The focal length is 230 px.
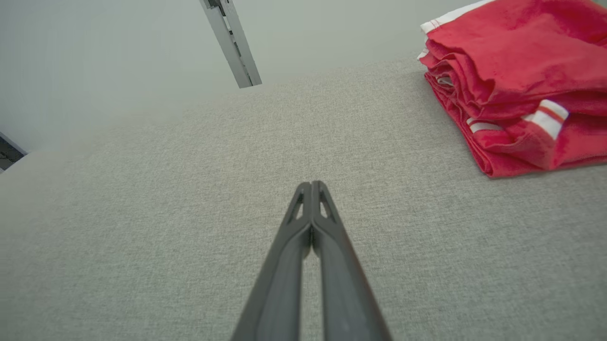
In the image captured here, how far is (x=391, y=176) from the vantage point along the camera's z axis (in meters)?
0.195

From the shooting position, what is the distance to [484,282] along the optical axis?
133 millimetres

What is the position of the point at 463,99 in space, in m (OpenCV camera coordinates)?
(0.139, -0.061, 0.198)

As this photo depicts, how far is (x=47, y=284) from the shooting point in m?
0.202

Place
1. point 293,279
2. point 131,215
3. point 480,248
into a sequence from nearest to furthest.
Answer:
point 293,279
point 480,248
point 131,215

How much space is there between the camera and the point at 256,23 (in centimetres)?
61.9

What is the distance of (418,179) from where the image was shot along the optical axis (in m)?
0.188

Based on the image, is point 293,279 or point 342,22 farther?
point 342,22

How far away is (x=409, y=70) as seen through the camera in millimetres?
318

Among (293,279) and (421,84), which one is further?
(421,84)

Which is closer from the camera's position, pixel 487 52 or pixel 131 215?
pixel 487 52

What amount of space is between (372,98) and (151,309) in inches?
11.63

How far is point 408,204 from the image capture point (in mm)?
175

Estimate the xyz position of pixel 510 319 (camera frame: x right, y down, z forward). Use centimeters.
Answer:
(11.2, 8.1, 11.9)

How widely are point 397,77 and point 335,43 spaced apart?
16.45 inches

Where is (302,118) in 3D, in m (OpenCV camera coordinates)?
(0.001, -0.061, 0.282)

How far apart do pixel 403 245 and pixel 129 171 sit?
31.8cm

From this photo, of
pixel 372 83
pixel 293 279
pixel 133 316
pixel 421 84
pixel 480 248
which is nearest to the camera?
pixel 293 279

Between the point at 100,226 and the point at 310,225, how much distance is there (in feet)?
0.859

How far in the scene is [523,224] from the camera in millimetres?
148

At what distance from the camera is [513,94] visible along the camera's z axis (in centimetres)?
16.1

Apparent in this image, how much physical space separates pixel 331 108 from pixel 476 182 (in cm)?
17.0

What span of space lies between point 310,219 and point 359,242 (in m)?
0.097
